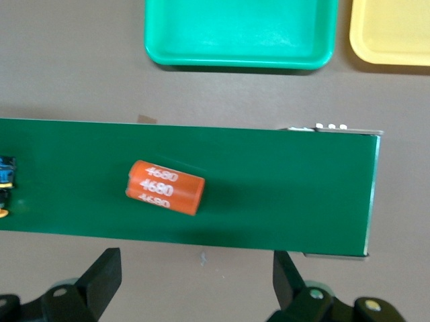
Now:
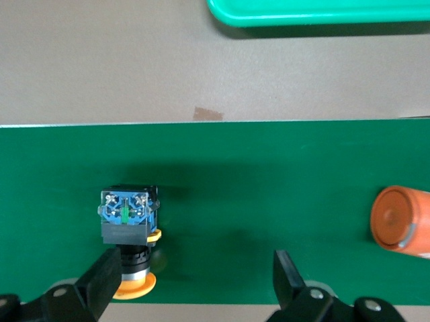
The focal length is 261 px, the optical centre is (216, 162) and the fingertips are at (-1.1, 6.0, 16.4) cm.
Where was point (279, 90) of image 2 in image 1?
[195, 106]
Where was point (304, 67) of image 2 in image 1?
[212, 92]
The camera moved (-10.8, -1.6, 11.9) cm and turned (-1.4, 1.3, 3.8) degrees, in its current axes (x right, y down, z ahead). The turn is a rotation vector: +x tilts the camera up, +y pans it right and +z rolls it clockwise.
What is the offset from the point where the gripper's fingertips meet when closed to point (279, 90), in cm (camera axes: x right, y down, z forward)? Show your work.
In image 1: (195, 106)
Lens distortion: small
Corrected for the turn = (195, 106) rotated by (1.4, -1.3, -3.8) degrees = (185, 101)
Shift in x = 185 - 279 = -94 px
Pixels from centre = 185 - 216 = -31 px
Depth = (focal length * move right - pixels from centre * move ahead) / shift = (261 * (-10.8) - (-31) * 11.9) / (-94) = (-2818.8 - (-368.9)) / (-94) = -2449.9 / (-94) = 26.1 cm
Right of the camera = (x - centre x) * depth / focal length = (279 - 216) * 26.1 / 261 = 6.3 cm
Down from the camera = (y - centre y) * depth / focal length = (90 - 162) * 26.1 / 261 = -7.2 cm
From the fingertips = (right, down, depth) - fingertips = (6.3, -7.2, 26.1) - (-1.1, 6.0, 16.4) = (7.4, -13.2, 9.7) cm
Is that point where the fingertips would close? no
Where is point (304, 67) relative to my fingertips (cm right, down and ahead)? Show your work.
In image 1: (212, 92)
Lens distortion: small
Corrected for the turn = (212, 92) rotated by (1.4, -1.3, -3.8) degrees = (201, 86)
Shift in x = 201 - 304 = -103 px
Pixels from centre = 201 - 216 = -15 px
Depth = (focal length * move right - pixels from centre * move ahead) / shift = (261 * (-10.8) - (-15) * 11.9) / (-103) = (-2818.8 - (-178.5)) / (-103) = -2640.3 / (-103) = 25.6 cm
Right of the camera = (x - centre x) * depth / focal length = (304 - 216) * 25.6 / 261 = 8.6 cm
Down from the camera = (y - centre y) * depth / focal length = (67 - 162) * 25.6 / 261 = -9.3 cm
From the fingertips = (right, down, depth) - fingertips = (8.6, -9.3, 25.6) - (-1.1, 6.0, 16.4) = (9.7, -15.3, 9.2) cm
Is that point where the fingertips would close? no
